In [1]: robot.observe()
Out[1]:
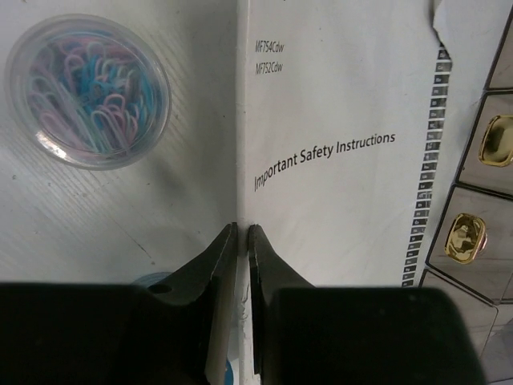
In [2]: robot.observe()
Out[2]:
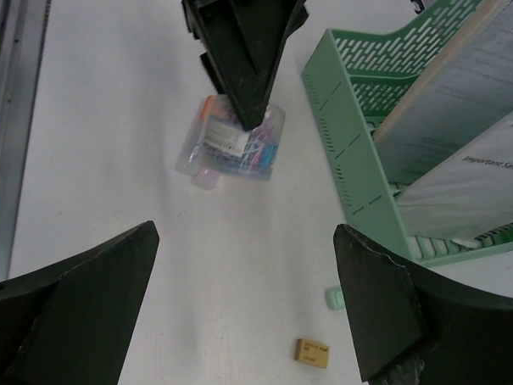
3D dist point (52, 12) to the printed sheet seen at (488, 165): 54.3 centimeters.
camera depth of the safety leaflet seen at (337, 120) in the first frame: 21.7 centimeters.
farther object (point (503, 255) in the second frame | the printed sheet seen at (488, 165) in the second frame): Point (503, 255) in the second frame.
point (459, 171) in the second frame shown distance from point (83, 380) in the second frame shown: 34.4 centimeters.
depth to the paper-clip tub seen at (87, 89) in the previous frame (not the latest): 12.6 centimeters.
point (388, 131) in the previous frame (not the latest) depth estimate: 23.5 centimeters.
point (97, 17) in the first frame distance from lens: 15.8 centimeters.
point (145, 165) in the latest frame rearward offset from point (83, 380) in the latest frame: 29.4 centimeters.
